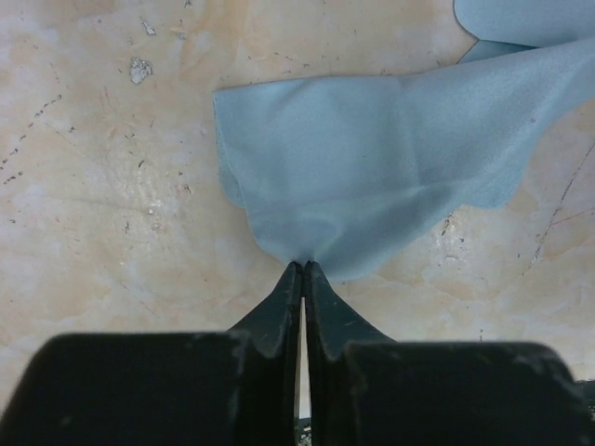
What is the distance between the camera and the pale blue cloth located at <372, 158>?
13.6 cm
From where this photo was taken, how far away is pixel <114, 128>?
13.8 cm
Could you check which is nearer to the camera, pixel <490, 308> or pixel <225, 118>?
pixel <225, 118>
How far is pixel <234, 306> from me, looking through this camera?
15.8 cm
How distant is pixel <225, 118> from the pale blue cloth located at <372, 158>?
5.7 cm
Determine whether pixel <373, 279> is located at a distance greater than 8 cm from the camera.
yes
